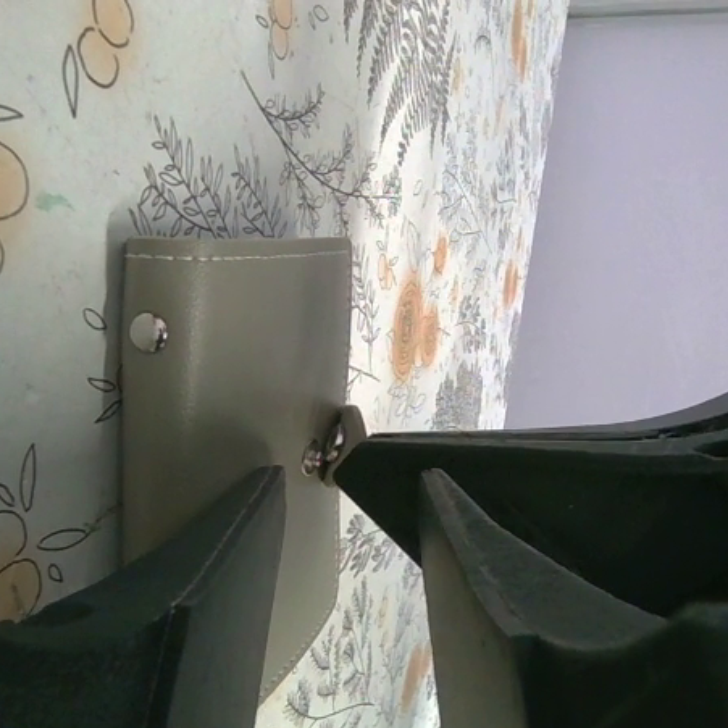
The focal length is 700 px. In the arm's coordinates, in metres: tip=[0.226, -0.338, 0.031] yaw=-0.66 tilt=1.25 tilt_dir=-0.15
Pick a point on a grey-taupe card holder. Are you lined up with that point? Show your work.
Grey-taupe card holder: at (234, 302)
Spot straight below the gripper: (350, 482)
Offset right in the image: about -0.015 m
Offset up in the image: about 0.041 m
Image right, in the arm's axes = (cos(yaw), sin(yaw)) = (cos(-0.66), sin(-0.66)) = (0.790, -0.613)
Image up, in the arm's axes = (-sin(yaw), cos(yaw)) = (0.613, 0.790)
Move = offset right * image right + offset up * image up = -0.015 * (0.790, -0.613) + 0.041 * (0.613, 0.790) = (0.013, 0.042) m
Target = tip + move = (0.226, -0.338) + (0.013, 0.042) = (0.239, -0.296) m
Length of the move = sqrt(0.013^2 + 0.042^2) = 0.044 m
Lined up (within 0.02 m)? 0.044 >= 0.02, so no
